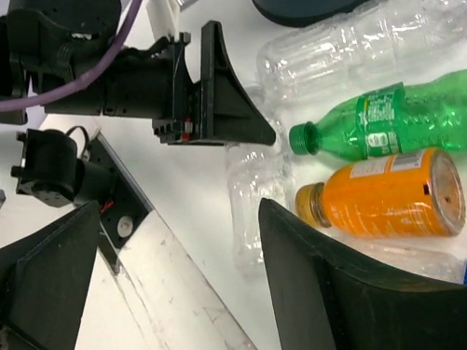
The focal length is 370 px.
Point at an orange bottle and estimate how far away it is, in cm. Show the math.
Position in the image: (396, 195)
Edge pixels: (379, 158), (381, 237)
Size in the image = √((381 - 379)² + (237 - 158)²) = 79 px
Physical size ≈ 5.8 cm
Depth = focal length × physical size / size in the image = 370 × 5.8 / 79 = 27.2 cm
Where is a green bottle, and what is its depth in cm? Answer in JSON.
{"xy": [442, 113], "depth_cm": 25.9}
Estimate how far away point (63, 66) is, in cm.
25.9
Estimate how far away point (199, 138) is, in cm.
30.2
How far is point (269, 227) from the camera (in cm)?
12.7
